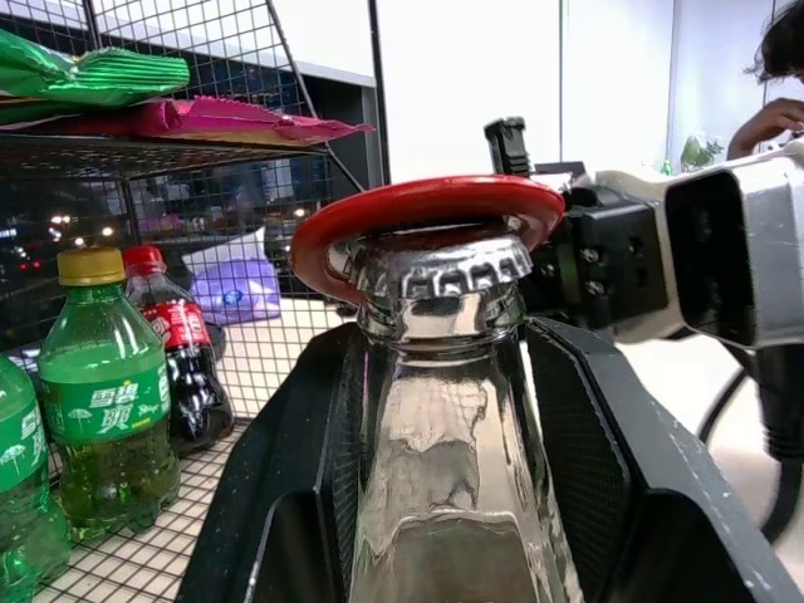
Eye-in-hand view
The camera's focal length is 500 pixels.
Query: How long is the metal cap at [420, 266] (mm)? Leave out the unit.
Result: 30
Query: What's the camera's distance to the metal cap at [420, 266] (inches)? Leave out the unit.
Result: 3.0
